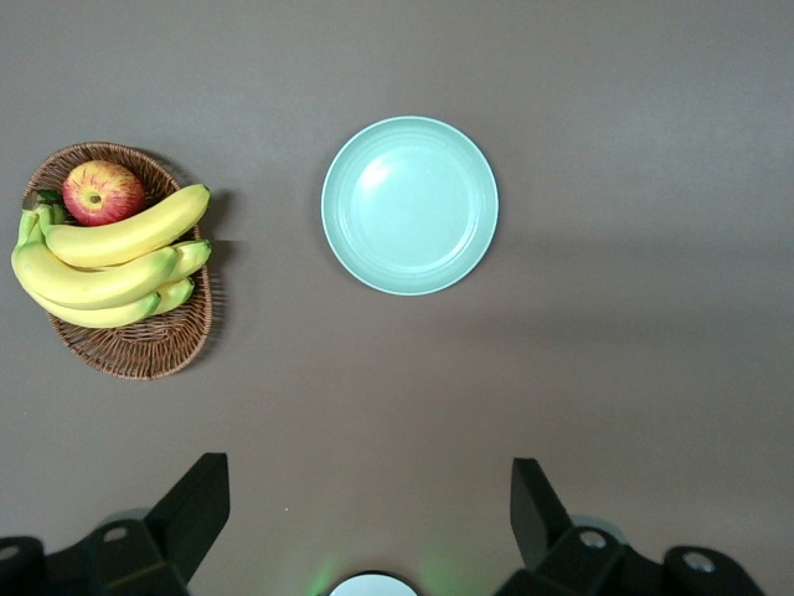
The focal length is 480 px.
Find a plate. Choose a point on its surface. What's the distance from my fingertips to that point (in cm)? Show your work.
Where the fingertips would meet: at (370, 485), depth ~ 16.4 cm
Plate: at (410, 189), depth ~ 55.5 cm
Ahead = object depth - fingertip depth = 55.5 - 16.4 = 39.1 cm
Right of the fingertips ~ 2.1 cm
Down from the fingertips ~ -19.4 cm
Straight-line distance = sqrt(ahead**2 + right**2 + down**2) = sqrt(39.1**2 + 2.1**2 + (-19.4)**2) = 43.7 cm
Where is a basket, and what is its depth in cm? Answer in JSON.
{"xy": [153, 348], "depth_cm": 60.1}
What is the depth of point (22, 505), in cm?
67.4
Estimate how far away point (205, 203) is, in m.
0.516
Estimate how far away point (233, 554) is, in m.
0.686
